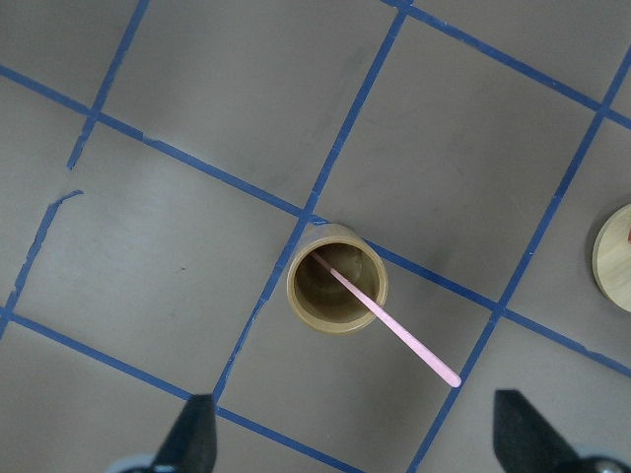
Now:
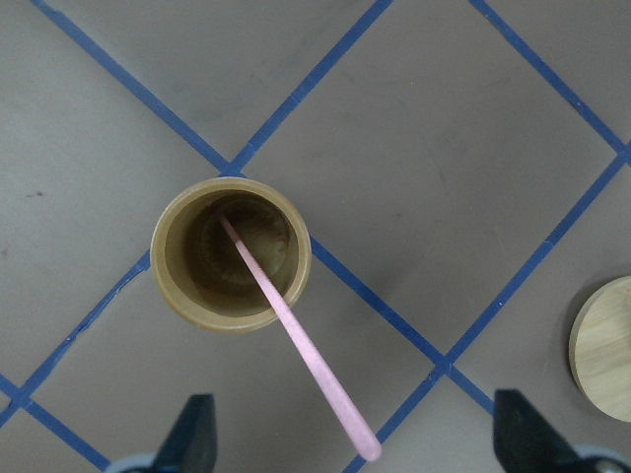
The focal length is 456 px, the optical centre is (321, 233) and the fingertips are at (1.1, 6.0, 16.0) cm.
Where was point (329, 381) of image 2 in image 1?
[418, 346]
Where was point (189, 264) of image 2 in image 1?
[304, 292]
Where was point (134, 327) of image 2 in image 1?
[271, 341]
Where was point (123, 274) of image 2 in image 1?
[254, 306]
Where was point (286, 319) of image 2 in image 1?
[383, 317]
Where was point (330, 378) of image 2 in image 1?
[419, 344]
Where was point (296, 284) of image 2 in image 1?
[381, 291]
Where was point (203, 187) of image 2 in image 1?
[307, 250]
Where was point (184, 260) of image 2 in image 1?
[301, 291]
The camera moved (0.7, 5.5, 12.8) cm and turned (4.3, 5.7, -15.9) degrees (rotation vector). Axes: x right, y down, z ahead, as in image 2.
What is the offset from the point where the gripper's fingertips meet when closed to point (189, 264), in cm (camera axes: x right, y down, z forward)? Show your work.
In image 1: (304, 292)
Lens distortion: small
With the camera's turn undone = (304, 292) rotated by (-4.3, -5.7, 15.9) degrees = (238, 314)
Disparity in y = 314 - 264 = 50 px
Pixels from centre = 314 - 233 = 81 px
Depth = (focal length * move down - pixels from centre * move ahead) / disparity = (456 * 5.5 - 81 * 12.8) / 50 = (2508 - 1036.8) / 50 = 1471.2 / 50 = 29.4 cm
Right of the camera = (x - centre x) * depth / focal length = (189 - 321) * 29.4 / 456 = -8.5 cm
Down from the camera = (y - centre y) * depth / focal length = (264 - 233) * 29.4 / 456 = 2.0 cm
From the fingertips = (right, down, depth) - fingertips = (-8.5, 2.0, 29.4) - (1.1, 6.0, 16.0) = (-9.6, -4.0, 13.4) cm
Would closing now pinch that exact spot? no
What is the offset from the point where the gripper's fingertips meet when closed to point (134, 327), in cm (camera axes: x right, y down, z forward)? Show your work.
In image 1: (271, 341)
Lens distortion: small
With the camera's turn undone = (271, 341) rotated by (-4.3, -5.7, 15.9) degrees = (190, 355)
Disparity in x = 190 - 134 = 56 px
Pixels from centre = 190 - 321 = -131 px
Depth = (focal length * move right - pixels from centre * move ahead) / disparity = (456 * 0.7 - (-131) * 12.8) / 56 = (319.2 - (-1676.8)) / 56 = 1996 / 56 = 35.6 cm
Right of the camera = (x - centre x) * depth / focal length = (134 - 321) * 35.6 / 456 = -14.6 cm
Down from the camera = (y - centre y) * depth / focal length = (327 - 233) * 35.6 / 456 = 7.3 cm
From the fingertips = (right, down, depth) - fingertips = (-14.6, 7.3, 35.6) - (1.1, 6.0, 16.0) = (-15.7, 1.3, 19.6) cm
Would closing now pinch that exact spot? no
